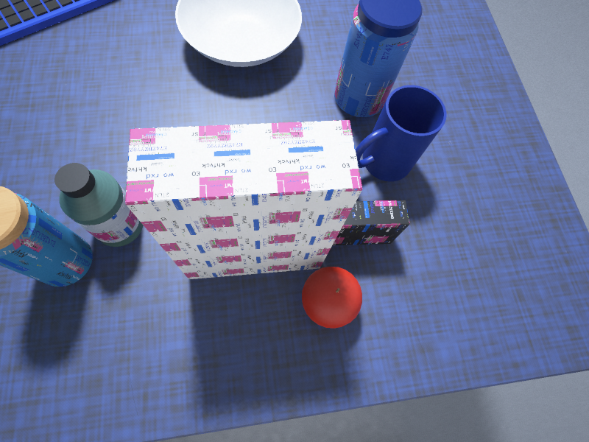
- the box at (244, 194) camera depth: 9.6 in.
- viewer distance to the point at (546, 116): 63.2 in.
- camera depth of the point at (459, 62): 23.2 in.
- which nearer the point at (400, 325) vs the bowl at (239, 29): The point at (400, 325).
- nearest pick (the point at (271, 258), the point at (20, 207)): The point at (20, 207).
- the mug at (397, 141) camera depth: 16.6 in.
